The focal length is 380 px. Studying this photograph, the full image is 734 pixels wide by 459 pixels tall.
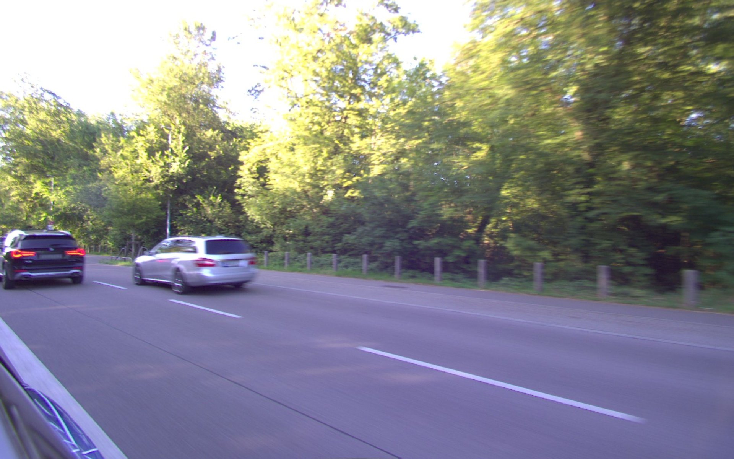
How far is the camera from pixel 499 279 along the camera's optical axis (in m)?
14.2

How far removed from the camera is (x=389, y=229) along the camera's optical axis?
1474 cm

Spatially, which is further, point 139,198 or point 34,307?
point 139,198

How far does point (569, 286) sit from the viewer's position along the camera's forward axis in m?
11.4

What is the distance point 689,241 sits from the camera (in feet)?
41.6

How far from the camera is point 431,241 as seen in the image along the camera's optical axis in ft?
48.1

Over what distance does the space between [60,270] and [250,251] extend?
4.85m

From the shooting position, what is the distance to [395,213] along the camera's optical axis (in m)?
16.5

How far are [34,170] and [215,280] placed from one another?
59.9m

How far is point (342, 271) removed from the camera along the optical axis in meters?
15.9

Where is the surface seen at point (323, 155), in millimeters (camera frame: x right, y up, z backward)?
(-2294, 4338, -23482)

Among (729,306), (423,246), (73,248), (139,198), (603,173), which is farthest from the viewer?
(139,198)

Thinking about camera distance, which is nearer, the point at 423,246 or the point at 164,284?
the point at 164,284

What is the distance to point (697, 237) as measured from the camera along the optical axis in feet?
40.9

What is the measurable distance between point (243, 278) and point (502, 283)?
27.1 feet

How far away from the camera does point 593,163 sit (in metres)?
11.9

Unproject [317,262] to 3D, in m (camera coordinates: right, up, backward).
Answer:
(-2.01, -1.57, -17.66)

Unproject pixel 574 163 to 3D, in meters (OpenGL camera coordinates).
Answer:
(6.89, 2.02, -12.30)

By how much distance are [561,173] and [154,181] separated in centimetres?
2382

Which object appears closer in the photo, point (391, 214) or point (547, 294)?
point (547, 294)

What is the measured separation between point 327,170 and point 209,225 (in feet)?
25.6

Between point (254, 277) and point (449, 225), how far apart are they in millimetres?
8098

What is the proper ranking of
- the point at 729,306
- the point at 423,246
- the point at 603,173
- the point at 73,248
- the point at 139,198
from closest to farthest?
the point at 729,306 < the point at 73,248 < the point at 603,173 < the point at 423,246 < the point at 139,198
